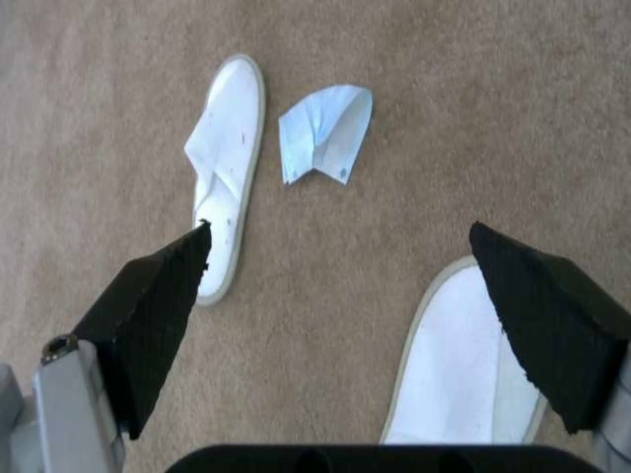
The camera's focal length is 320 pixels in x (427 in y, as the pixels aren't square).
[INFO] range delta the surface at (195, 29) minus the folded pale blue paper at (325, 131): 158 mm
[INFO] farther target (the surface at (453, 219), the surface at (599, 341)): The surface at (453, 219)
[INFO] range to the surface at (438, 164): 321 mm
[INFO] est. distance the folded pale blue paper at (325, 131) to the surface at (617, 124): 264 mm
